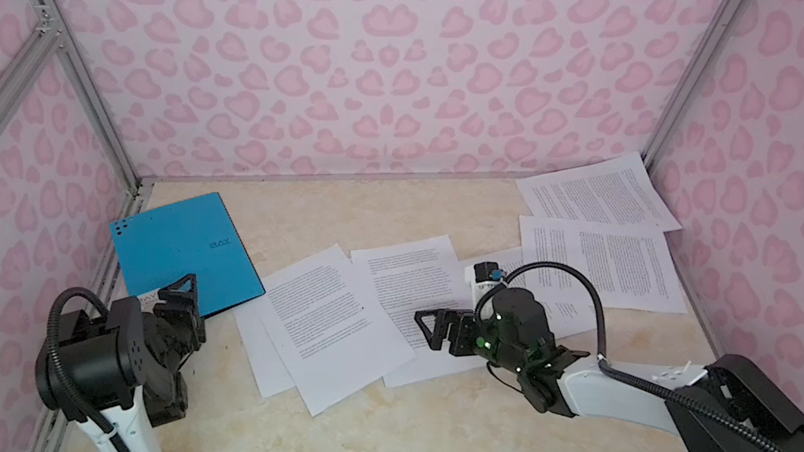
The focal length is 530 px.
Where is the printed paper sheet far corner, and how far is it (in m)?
(561, 193), 1.206 m
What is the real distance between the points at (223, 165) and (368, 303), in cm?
49.6
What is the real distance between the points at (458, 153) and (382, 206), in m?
0.215
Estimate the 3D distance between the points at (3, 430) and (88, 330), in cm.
37.7
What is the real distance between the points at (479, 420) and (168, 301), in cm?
55.5
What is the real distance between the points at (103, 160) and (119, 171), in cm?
5.1
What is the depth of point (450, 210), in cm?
118.0
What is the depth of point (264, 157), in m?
1.226
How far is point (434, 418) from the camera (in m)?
0.883
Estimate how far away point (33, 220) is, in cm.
93.0
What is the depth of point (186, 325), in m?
0.902
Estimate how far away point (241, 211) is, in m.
1.188
